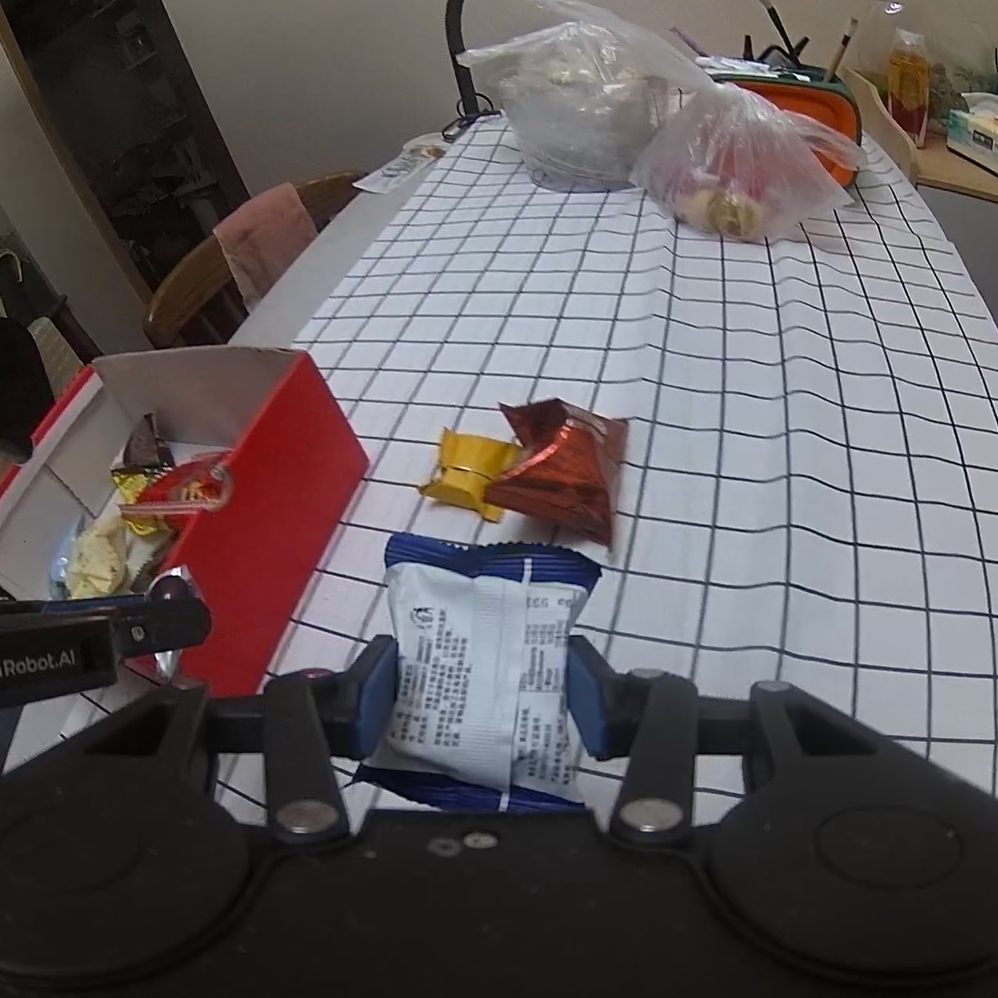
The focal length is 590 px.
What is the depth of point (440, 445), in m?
0.38
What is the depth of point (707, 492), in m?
0.34
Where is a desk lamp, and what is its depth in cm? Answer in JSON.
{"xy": [470, 110], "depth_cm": 78.1}
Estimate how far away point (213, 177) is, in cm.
244.3
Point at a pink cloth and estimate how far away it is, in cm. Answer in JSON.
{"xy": [269, 230], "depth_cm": 79.4}
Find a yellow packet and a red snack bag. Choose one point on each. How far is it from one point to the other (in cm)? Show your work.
Yellow packet: pixel (470, 461), depth ≈ 37.0 cm
Red snack bag: pixel (566, 482), depth ≈ 31.6 cm
Offset across the image ≈ 5.6 cm
Depth offset = 37.0 - 31.6 = 5.4 cm
Straight-line distance = √(offset across the image² + depth offset²) = √(5.6² + 5.4²) = 7.8 cm
